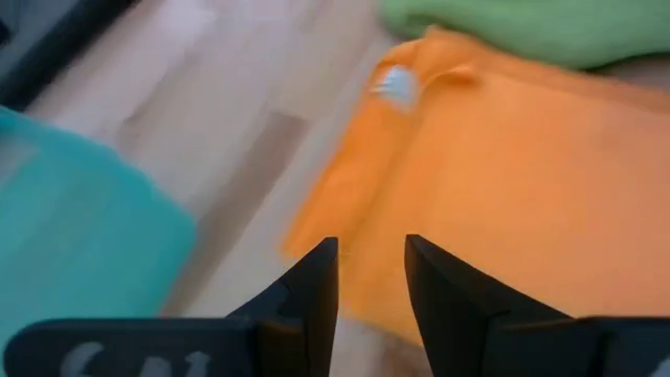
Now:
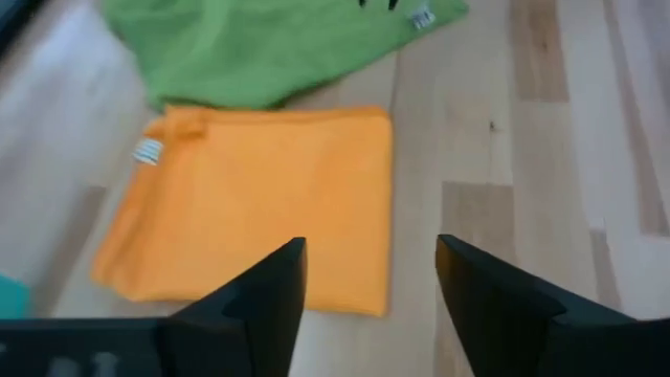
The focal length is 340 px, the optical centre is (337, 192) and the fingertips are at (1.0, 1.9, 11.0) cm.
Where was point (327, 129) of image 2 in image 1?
out of view
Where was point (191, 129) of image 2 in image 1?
[462, 70]
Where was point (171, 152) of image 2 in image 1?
[423, 94]
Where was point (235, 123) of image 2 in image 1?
[529, 79]
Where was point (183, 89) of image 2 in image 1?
[452, 10]
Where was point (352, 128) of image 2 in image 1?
out of view
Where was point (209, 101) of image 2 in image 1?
[488, 37]
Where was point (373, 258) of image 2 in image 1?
out of view
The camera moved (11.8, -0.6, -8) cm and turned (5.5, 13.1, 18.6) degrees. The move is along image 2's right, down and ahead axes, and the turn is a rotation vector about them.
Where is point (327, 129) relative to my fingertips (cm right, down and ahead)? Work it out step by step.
Same point in image 1: out of view, so can't triangulate
Depth ~ 25.9 cm
Right of the camera = (x - centre x) * depth / focal length = (327 - 337) * 25.9 / 340 = -0.8 cm
Down from the camera = (y - centre y) * depth / focal length = (129 - 192) * 25.9 / 340 = -4.8 cm
From the fingertips = (right, down, depth) - fingertips = (-0.8, -4.8, 25.9) - (1.0, 1.9, 11.0) = (-1.8, -6.7, 14.9) cm
Between the fingers? no
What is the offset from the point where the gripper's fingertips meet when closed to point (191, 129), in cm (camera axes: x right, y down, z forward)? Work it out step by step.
Same point in image 1: (462, 70)
Lens distortion: small
Without the rotation = (462, 70) rotated by (-5.5, -13.1, -18.6) degrees = (342, 91)
Disparity in x = 342 - 191 = 151 px
Pixels from centre = 342 - 337 = 5 px
Depth = (focal length * move right - pixels from centre * move ahead) / disparity = (340 * 11.8 - 5 * (-8)) / 151 = (4012 - (-40)) / 151 = 4052 / 151 = 26.8 cm
Right of the camera ~ -11.7 cm
Down from the camera ~ -5.0 cm
From the fingertips = (right, down, depth) - fingertips = (-11.7, -5.0, 26.8) - (1.0, 1.9, 11.0) = (-12.7, -6.9, 15.8) cm
Between the fingers? no
